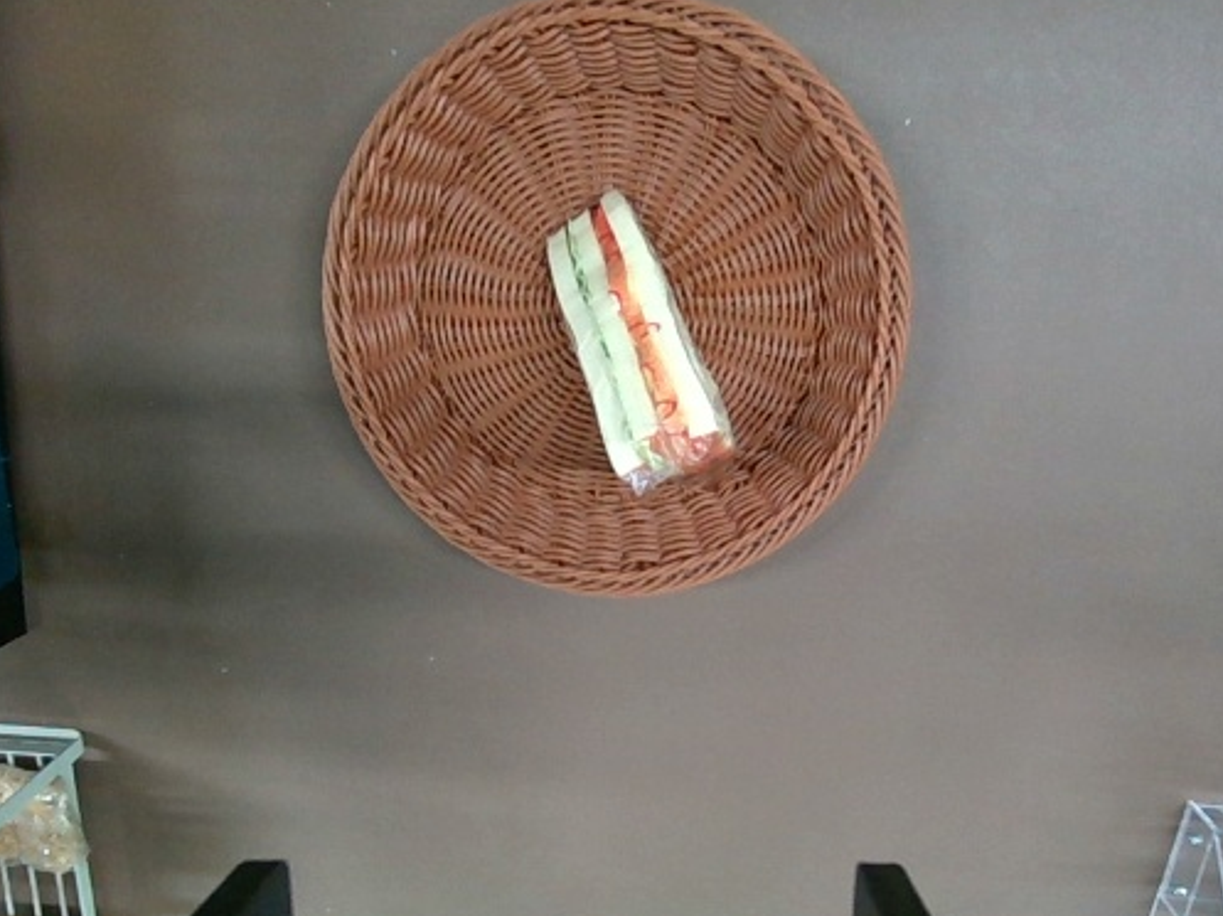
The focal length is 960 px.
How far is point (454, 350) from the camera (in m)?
0.527
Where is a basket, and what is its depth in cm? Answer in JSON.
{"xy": [658, 97], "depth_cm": 48.2}
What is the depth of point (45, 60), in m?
0.492
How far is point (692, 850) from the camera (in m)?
0.643
